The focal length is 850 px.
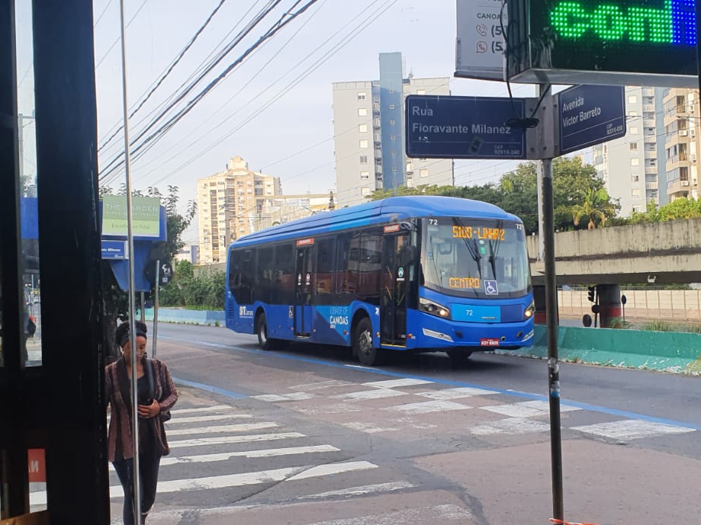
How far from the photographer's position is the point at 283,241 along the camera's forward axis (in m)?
9.25

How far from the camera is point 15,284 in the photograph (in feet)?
10.1

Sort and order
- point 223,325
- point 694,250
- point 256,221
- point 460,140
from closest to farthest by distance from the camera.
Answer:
point 694,250 < point 256,221 < point 460,140 < point 223,325

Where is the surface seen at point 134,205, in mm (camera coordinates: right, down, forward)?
(-670, -179, 2652)

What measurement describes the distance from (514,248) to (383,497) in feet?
17.1

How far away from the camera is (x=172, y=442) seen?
34.3ft

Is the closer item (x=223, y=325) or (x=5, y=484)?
(x=5, y=484)

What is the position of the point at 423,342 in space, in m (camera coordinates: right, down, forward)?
(1.02, 1.11, 11.81)

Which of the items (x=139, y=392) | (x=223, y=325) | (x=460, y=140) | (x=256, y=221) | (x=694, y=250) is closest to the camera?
(x=694, y=250)

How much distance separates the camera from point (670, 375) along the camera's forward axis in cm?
1439

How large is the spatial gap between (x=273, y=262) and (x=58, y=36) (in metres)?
6.13

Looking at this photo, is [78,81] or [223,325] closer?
[78,81]

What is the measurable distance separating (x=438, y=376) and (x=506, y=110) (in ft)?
34.6

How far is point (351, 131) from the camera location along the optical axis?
3.73 metres

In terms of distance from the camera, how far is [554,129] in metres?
4.73

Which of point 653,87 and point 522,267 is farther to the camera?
point 522,267

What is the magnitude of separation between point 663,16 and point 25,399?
268cm

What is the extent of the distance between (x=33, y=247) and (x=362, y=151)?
1546 mm

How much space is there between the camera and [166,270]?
279cm

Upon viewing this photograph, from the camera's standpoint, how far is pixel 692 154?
2586 millimetres

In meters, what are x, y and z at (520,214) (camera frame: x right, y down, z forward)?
(2.02, -0.57, 10.04)

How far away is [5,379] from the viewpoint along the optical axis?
306cm

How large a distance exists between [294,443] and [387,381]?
16.2 feet
